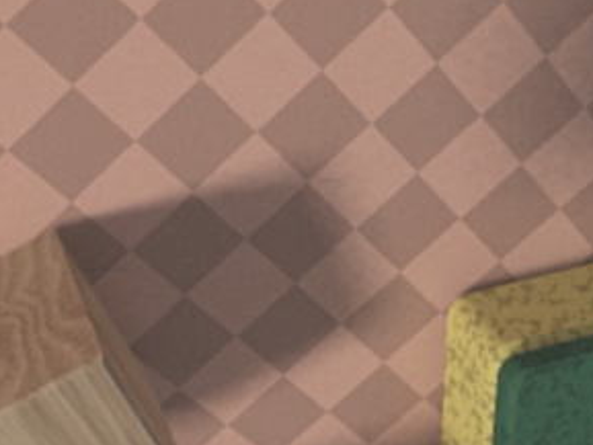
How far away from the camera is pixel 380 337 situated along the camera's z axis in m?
0.218

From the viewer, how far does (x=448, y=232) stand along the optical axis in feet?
0.692

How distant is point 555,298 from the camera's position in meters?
0.215

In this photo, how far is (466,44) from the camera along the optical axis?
19.3 centimetres

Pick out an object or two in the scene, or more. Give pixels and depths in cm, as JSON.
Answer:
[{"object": "block", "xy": [19, 427], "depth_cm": 15.7}]
